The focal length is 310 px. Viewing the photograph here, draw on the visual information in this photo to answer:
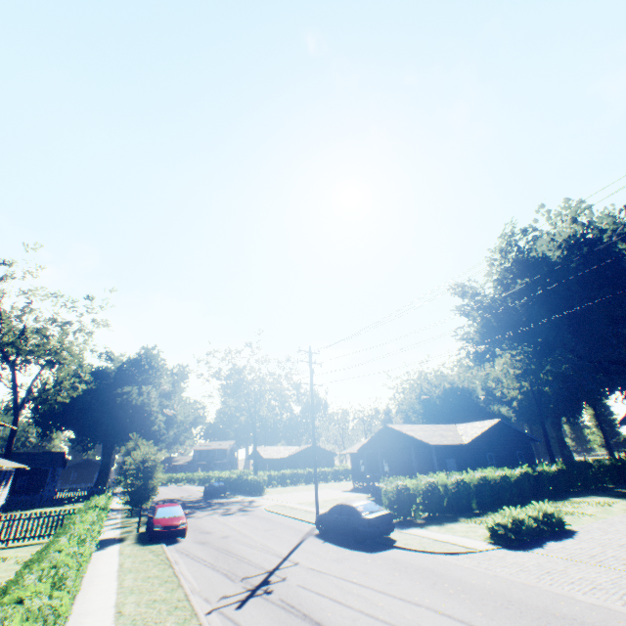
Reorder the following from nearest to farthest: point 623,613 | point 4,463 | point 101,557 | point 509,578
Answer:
point 623,613 → point 509,578 → point 101,557 → point 4,463

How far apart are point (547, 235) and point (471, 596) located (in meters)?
47.5

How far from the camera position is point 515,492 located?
25219 mm

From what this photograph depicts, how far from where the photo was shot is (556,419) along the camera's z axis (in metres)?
69.1

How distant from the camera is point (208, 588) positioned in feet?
34.7

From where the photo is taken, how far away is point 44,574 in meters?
6.47

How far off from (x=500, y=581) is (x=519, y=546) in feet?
16.0

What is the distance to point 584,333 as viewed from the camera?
118 ft

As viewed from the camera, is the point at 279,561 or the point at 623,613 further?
the point at 279,561

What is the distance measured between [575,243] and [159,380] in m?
75.3

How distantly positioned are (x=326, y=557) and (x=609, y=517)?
16878mm

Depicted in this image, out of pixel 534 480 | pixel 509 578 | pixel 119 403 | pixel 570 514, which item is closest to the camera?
pixel 509 578

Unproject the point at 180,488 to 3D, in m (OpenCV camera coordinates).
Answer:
(-24.68, 32.69, 58.28)

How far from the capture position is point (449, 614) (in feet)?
26.2

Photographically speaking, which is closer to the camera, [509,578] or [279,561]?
[509,578]

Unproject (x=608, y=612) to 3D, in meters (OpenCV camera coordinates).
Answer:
(7.26, 7.36, 7.68)

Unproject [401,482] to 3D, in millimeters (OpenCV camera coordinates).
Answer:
(5616, 10768, 19859)

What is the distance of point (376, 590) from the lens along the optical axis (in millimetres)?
9664

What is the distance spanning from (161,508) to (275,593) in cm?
1263

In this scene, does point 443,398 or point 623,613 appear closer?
point 623,613

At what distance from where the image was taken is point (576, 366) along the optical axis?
46.4 meters

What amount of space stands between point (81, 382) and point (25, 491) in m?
20.5

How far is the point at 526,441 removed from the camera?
112 feet
